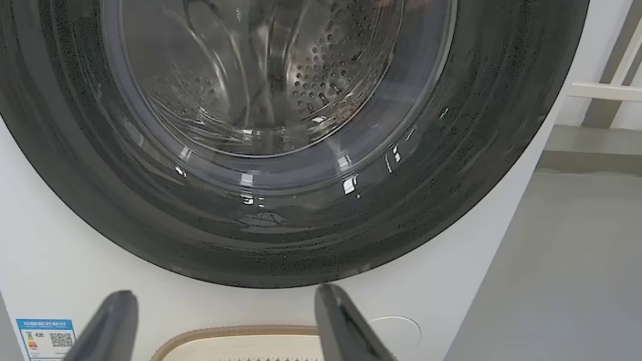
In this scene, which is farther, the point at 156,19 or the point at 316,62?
the point at 316,62

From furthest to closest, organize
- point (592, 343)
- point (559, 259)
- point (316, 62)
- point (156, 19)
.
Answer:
point (559, 259), point (592, 343), point (316, 62), point (156, 19)

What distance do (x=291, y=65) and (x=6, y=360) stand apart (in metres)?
0.553

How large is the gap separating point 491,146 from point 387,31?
139 millimetres

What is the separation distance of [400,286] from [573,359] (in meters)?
0.394

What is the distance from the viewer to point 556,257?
103.5 centimetres

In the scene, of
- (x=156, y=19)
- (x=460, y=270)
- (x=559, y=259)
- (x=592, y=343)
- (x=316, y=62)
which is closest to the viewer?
(x=156, y=19)

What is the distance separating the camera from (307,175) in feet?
1.563

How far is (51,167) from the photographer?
363 mm

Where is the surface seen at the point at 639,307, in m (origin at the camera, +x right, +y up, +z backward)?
(0.592, -0.240, -0.917)

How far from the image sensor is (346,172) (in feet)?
1.548

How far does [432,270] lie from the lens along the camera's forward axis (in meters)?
0.560

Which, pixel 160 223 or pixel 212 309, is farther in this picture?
pixel 212 309

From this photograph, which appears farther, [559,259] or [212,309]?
[559,259]

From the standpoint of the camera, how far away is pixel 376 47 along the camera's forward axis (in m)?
0.448

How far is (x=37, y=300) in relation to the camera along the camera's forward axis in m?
0.451

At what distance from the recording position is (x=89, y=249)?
0.435 metres

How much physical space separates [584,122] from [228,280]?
1.610 metres

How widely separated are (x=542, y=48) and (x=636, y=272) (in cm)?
84.9

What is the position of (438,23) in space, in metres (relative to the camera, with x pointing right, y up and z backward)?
(0.101, 0.136, -0.428)

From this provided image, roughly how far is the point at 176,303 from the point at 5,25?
0.331 meters

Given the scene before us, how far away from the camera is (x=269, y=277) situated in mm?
460

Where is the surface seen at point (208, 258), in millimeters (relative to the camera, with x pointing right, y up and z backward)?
(-110, -78, -435)
